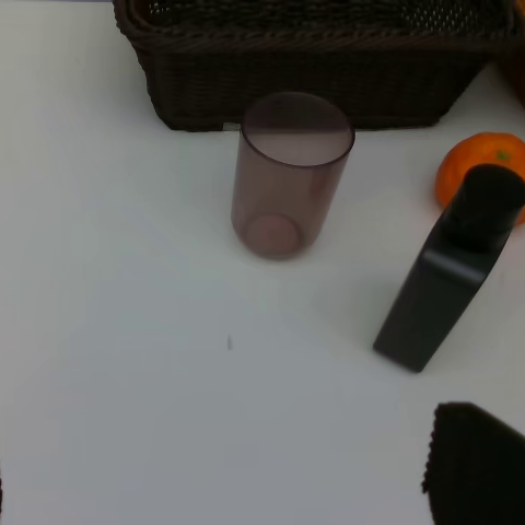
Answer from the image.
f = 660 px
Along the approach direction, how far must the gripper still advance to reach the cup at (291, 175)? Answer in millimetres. 272 millimetres
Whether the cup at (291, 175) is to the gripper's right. yes
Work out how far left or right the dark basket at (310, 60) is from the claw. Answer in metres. right: 0.078 metres
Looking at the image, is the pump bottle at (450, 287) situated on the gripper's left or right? right
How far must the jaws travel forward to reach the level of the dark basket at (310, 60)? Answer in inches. 14.7 inches
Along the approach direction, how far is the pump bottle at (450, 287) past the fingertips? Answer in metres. 0.208 metres
